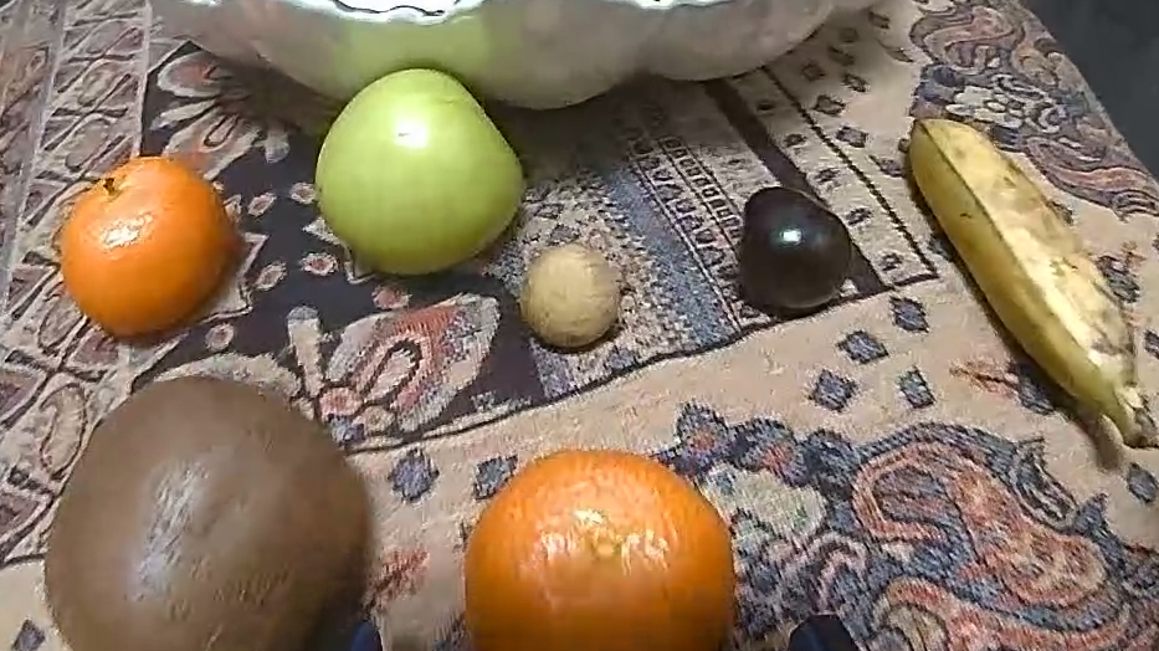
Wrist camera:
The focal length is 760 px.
Input: From the camera's view, does putting your hand on the right side of the green apple and pushing move the green apple toward the small orange at (601, 570)?
Output: no
Input: If a camera held a short fixed distance away must tile images to capture a whole object, which of the small tan fruit at (574, 283) or the green apple would need fewer tiles?
Output: the small tan fruit
Input: If I drag the green apple straight toward the small orange at (601, 570), which way does it move in the image, left or right?
Output: right
Input: Which of the green apple or the small tan fruit at (574, 283) sits with a smaller gap to the image's lower border?
Output: the small tan fruit
Input: Is the statement that the small orange at (601, 570) outsizes the small tan fruit at (574, 283) in real life untrue?
Output: no
